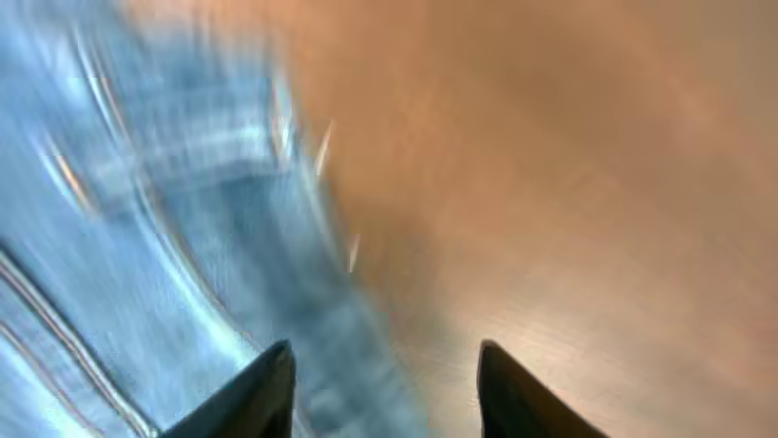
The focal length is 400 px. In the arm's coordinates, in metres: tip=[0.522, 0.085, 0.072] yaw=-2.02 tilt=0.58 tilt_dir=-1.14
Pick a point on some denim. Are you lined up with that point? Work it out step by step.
Denim: pixel (172, 253)
Spot straight below the gripper: (314, 295)
Error right in the picture: about -0.054 m
Error up in the picture: about 0.020 m
Picture right, in the arm's axes = (cos(yaw), sin(yaw)) = (cos(-2.02), sin(-2.02)) = (-0.434, -0.901)
Picture up, in the arm's axes = (-sin(yaw), cos(yaw)) = (0.901, -0.434)
Move = error right * picture right + error up * picture up = -0.054 * (-0.434, -0.901) + 0.020 * (0.901, -0.434) = (0.041, 0.040) m
Goal = tip + move = (0.522, 0.085) + (0.041, 0.040) = (0.563, 0.125) m
Length of the move = sqrt(0.041^2 + 0.040^2) = 0.057 m
Lined up (within 0.02 m)? 0.057 >= 0.02, so no
